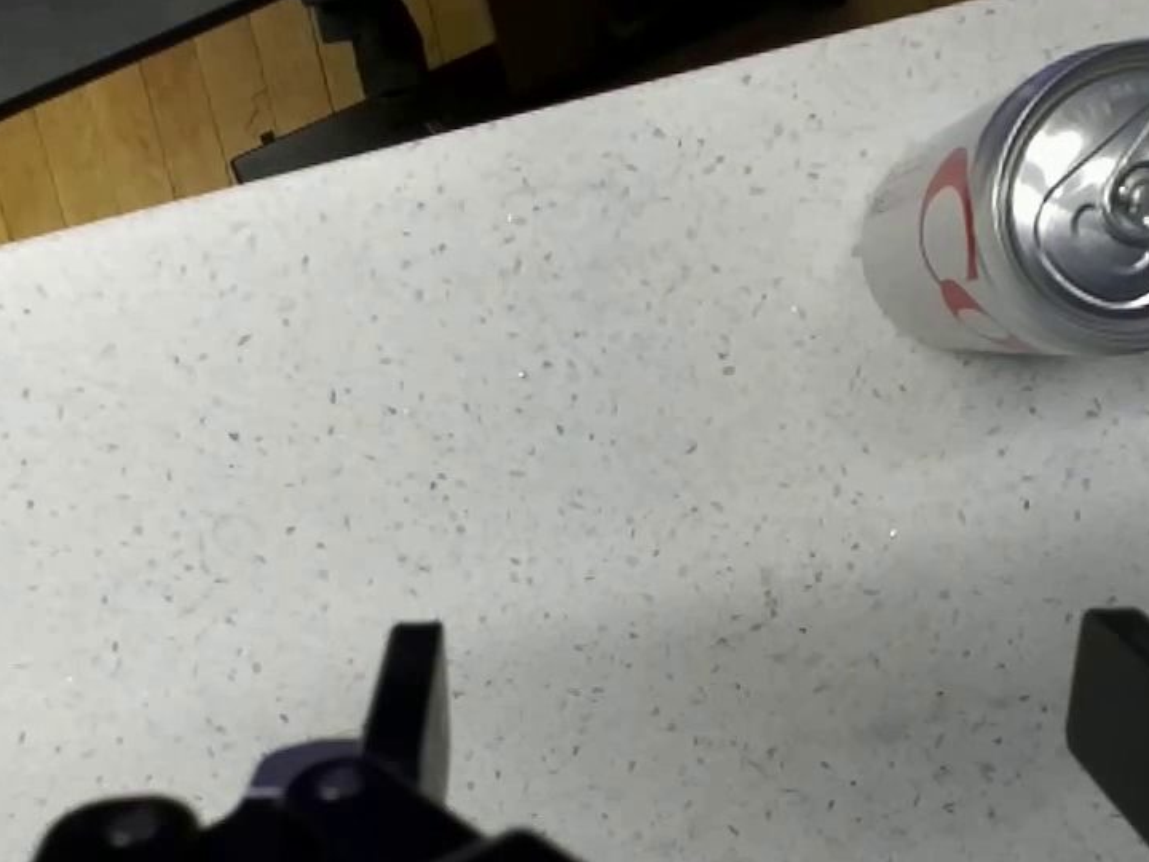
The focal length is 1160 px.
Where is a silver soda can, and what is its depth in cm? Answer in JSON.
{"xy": [1081, 227], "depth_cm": 21.1}
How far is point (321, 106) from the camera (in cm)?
114.7
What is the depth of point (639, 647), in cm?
33.1
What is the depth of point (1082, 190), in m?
0.210
